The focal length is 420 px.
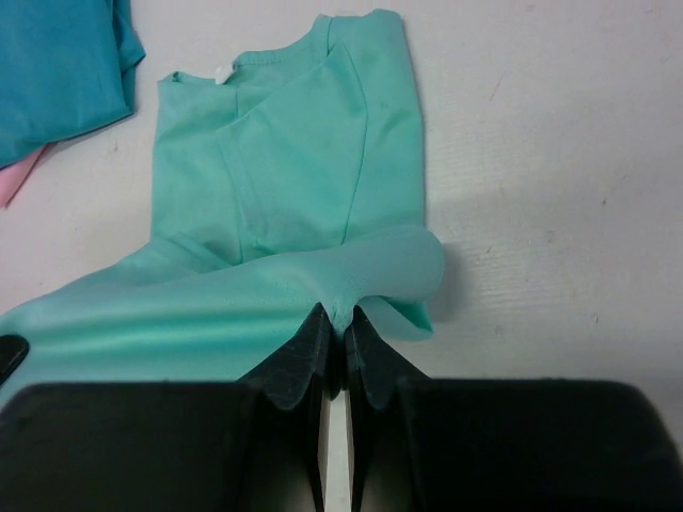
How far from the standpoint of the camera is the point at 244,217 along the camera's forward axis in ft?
1.087

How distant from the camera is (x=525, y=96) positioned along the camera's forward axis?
26.9cm

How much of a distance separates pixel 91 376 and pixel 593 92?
328 millimetres

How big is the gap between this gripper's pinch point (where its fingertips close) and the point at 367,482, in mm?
89

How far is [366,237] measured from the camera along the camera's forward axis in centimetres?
28.6

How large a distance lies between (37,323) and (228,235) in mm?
143

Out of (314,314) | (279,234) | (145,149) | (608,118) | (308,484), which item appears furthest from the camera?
(145,149)

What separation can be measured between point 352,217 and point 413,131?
7.3cm

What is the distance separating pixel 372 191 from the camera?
295 millimetres

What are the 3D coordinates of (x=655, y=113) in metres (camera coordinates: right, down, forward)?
(0.181, -0.081, 0.238)

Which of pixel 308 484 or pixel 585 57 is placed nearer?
pixel 308 484

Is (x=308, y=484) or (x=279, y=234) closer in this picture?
(x=308, y=484)

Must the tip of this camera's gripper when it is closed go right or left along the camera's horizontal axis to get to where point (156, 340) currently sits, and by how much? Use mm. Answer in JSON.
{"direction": "left", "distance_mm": 85}

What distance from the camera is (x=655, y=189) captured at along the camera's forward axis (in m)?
0.233

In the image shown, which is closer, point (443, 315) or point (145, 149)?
point (443, 315)

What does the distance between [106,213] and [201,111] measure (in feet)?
0.493

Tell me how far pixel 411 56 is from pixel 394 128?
0.058 meters

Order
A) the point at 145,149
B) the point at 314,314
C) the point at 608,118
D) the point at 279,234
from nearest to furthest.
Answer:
the point at 314,314 → the point at 608,118 → the point at 279,234 → the point at 145,149

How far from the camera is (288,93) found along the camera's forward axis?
0.337 meters

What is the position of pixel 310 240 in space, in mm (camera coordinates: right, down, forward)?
(-21, -10, 306)

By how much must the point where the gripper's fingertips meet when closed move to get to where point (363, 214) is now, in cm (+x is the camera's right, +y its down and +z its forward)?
(2.0, -4.6, 14.4)

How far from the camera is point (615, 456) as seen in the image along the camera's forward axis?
0.095 feet

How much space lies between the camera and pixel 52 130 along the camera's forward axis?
0.431 meters

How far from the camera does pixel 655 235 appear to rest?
22.9 cm

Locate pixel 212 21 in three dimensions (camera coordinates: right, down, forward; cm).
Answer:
(-12.0, -22.1, 39.5)

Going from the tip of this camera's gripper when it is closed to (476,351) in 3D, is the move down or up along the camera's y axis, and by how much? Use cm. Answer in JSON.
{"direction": "down", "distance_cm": 4.1}

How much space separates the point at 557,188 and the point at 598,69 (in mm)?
77
